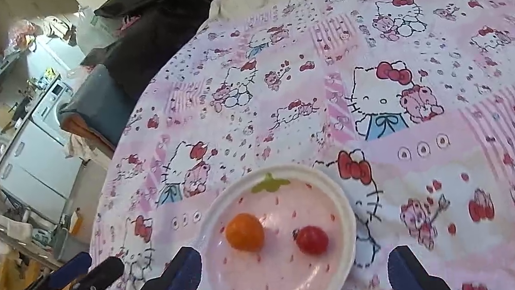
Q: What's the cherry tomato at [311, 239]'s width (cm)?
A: The cherry tomato at [311, 239]: about 3.4 centimeters.
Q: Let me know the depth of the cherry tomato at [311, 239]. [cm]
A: Depth: 27.4 centimeters.
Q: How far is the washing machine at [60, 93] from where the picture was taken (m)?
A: I'd estimate 2.063 meters.
